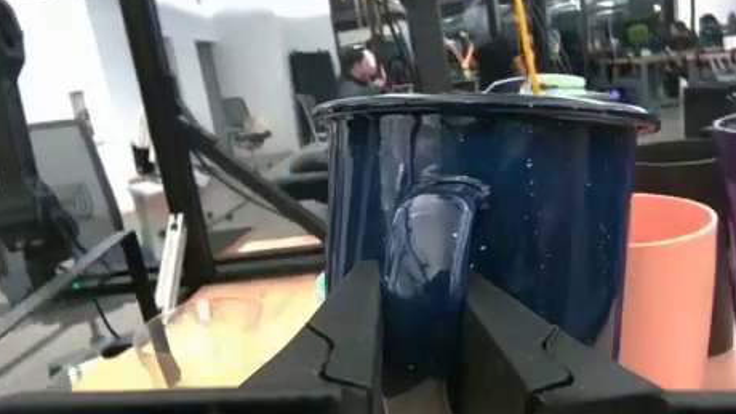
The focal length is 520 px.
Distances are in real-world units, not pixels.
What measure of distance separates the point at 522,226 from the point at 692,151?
309 millimetres

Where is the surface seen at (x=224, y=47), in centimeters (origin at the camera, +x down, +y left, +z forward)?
(-154.7, 138.1, 500.5)

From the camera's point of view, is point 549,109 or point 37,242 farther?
point 37,242

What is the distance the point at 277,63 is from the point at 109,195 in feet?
10.16

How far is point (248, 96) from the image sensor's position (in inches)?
201.31

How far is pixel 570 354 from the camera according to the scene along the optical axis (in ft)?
0.22

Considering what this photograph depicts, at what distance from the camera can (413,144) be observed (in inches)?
4.33

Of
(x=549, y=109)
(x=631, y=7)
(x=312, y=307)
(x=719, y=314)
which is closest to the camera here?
(x=549, y=109)

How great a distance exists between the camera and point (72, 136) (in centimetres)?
224.8

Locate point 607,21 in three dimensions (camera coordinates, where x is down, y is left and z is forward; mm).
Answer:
(-1772, -2286, 4873)

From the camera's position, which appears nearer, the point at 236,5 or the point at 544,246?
the point at 544,246

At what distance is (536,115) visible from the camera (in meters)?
0.11

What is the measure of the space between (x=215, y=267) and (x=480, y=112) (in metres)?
0.70

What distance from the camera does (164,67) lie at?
2.225 ft

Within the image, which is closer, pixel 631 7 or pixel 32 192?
pixel 32 192

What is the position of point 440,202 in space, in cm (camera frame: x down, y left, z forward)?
(-0.1, -1.3, 9.6)

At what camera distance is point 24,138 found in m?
0.75

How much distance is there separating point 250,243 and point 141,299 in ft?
1.74

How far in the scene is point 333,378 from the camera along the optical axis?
0.203 feet

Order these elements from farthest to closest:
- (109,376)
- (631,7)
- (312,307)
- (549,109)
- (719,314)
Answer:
(631,7) > (312,307) > (109,376) > (719,314) > (549,109)

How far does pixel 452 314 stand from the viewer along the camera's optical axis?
9.1cm

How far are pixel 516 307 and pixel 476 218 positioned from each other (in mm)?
22

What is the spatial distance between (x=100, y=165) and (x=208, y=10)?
312.9cm
